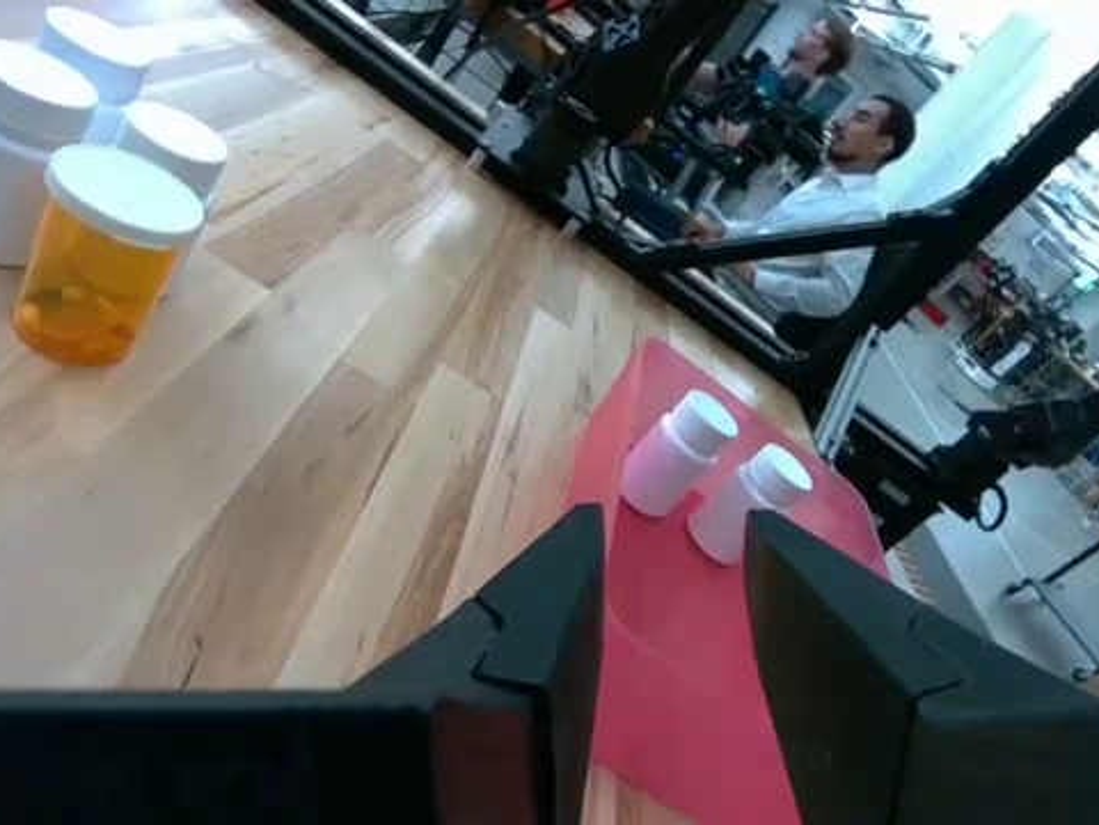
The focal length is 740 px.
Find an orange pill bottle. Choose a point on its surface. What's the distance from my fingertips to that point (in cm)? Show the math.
Where the fingertips would meet: pixel (685, 548), depth ≈ 11.0 cm
Orange pill bottle: pixel (124, 216), depth ≈ 23.9 cm
Forward = object depth - fingertip depth = 23.9 - 11.0 = 12.9 cm
Right of the fingertips ≈ -17.1 cm
Down from the fingertips ≈ -8.5 cm
Straight-line distance = √(forward² + right² + down²) = √(12.9² + (-17.1)² + (-8.5)²) = 23.0 cm
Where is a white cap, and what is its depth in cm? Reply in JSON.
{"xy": [24, 90], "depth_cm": 24.5}
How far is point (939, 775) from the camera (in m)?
0.056
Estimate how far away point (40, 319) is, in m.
0.257
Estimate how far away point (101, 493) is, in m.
0.242
